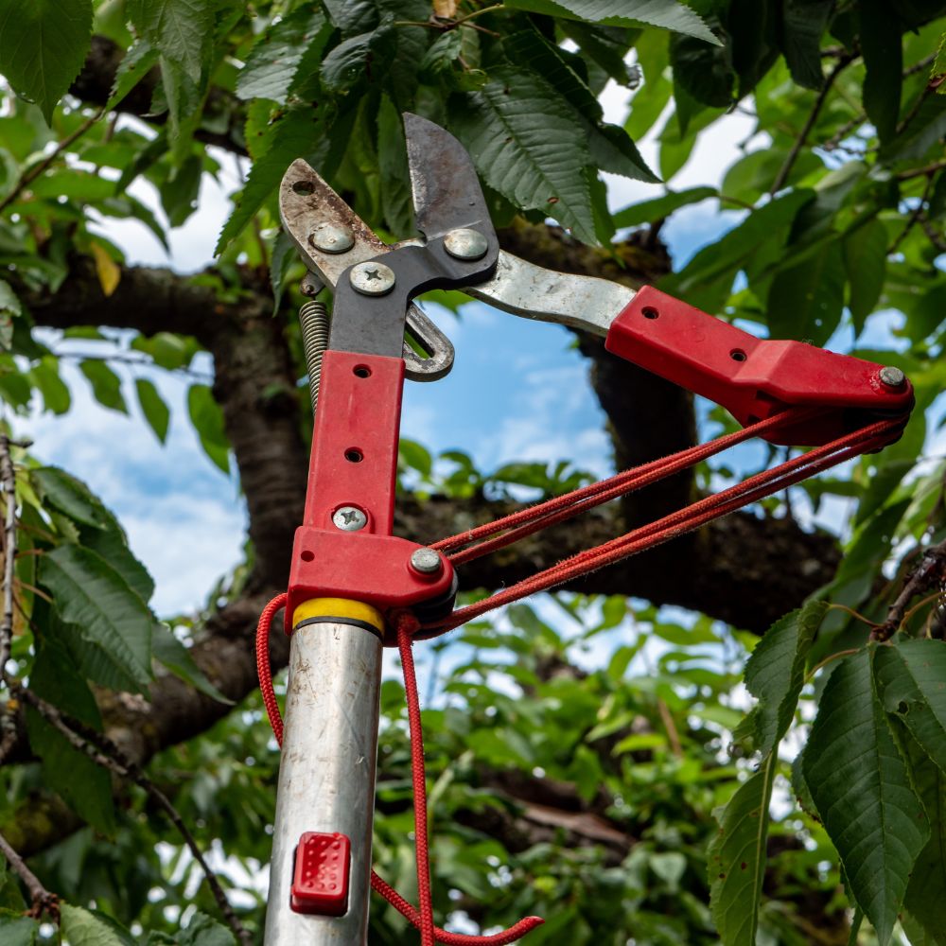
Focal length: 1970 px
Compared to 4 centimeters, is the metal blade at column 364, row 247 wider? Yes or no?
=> No.
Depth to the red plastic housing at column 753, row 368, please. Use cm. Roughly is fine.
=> 69
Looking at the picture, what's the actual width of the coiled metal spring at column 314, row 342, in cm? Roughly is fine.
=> 1
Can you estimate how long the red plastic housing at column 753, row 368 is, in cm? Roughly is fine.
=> 11
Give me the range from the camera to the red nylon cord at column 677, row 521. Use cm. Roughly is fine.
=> 69
